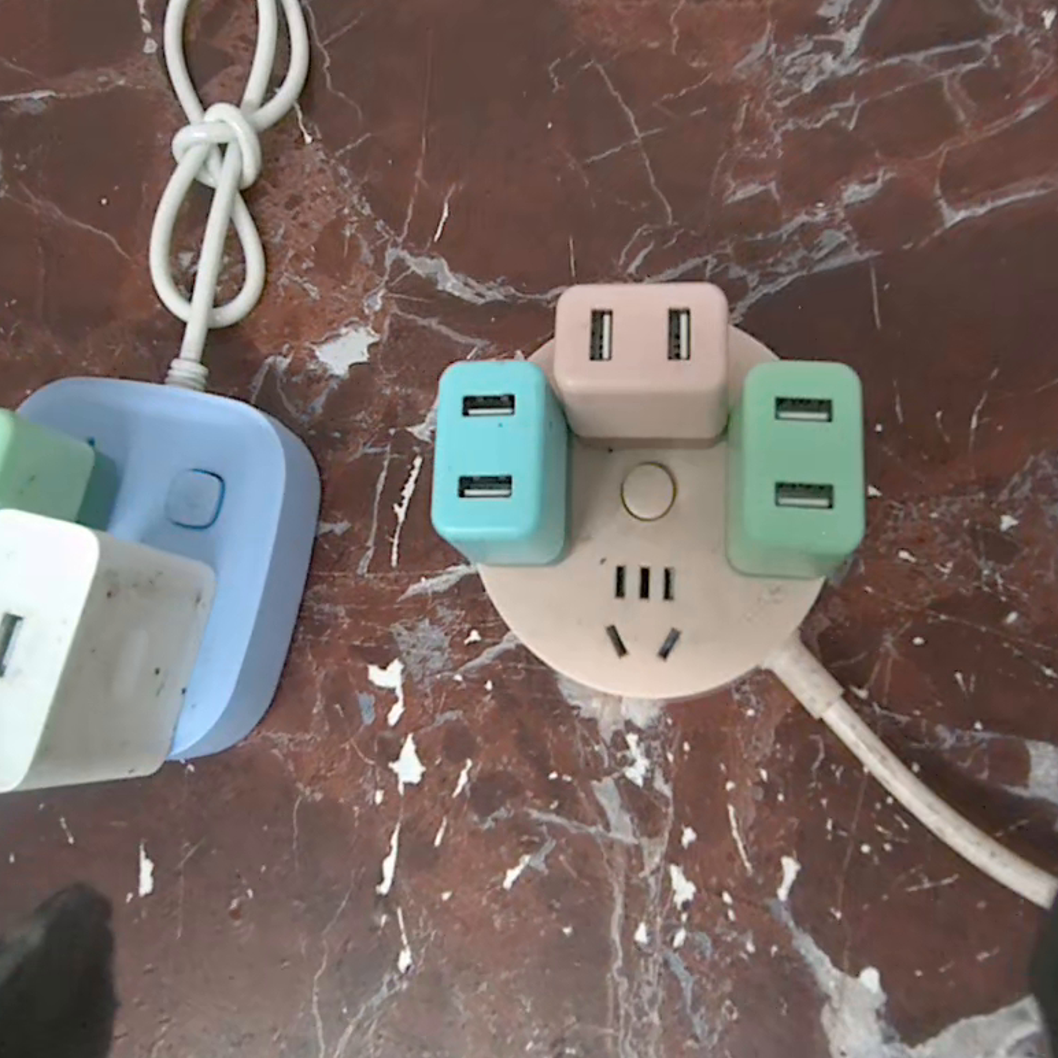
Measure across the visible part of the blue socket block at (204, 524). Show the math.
True span ~ 9.5 cm
Opposite edges: (143, 382), (275, 687)
Span in the image = sqrt((275 - 143)**2 + (687 - 382)**2) = 332 px
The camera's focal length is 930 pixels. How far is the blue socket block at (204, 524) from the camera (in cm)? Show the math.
Distance from the camera = focal length * true span / span in the image = 930 * 9.5 / 332 = 26.6 cm
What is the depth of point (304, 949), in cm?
26.0
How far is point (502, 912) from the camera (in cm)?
25.5
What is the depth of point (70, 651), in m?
0.205
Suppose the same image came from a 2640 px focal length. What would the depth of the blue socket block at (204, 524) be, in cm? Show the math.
Distance from the camera = focal length * true span / span in the image = 2640 * 9.5 / 332 = 75.5 cm
